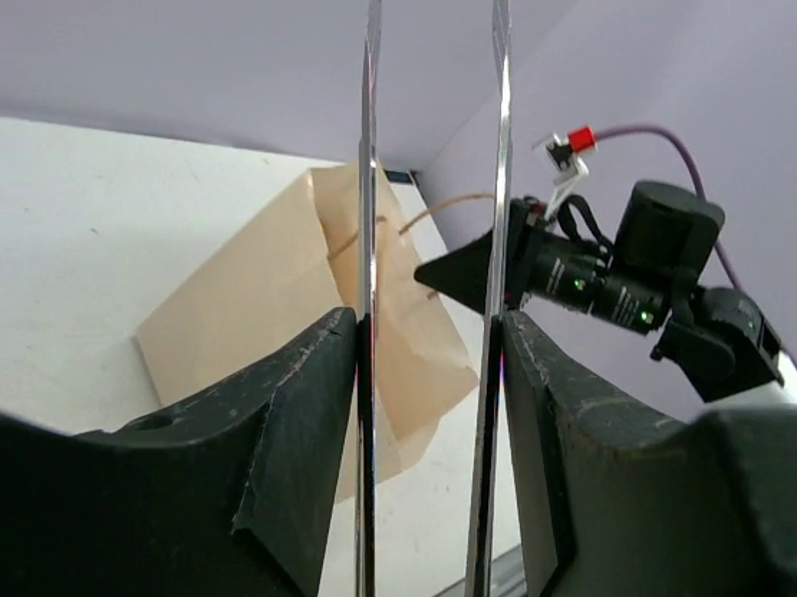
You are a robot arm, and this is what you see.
### distance gripper fingertips→the bag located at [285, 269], in cm?
The bag sits 34 cm from the gripper's fingertips.

